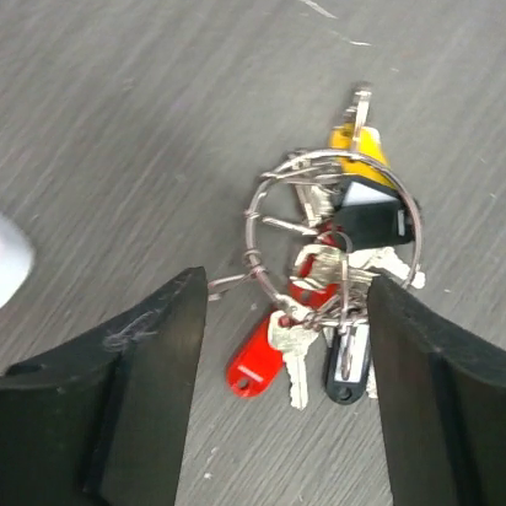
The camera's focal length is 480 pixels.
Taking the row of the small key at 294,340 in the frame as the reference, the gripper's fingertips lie above it.
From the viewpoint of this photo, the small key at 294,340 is 24 centimetres away.
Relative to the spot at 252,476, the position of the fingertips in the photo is higher.
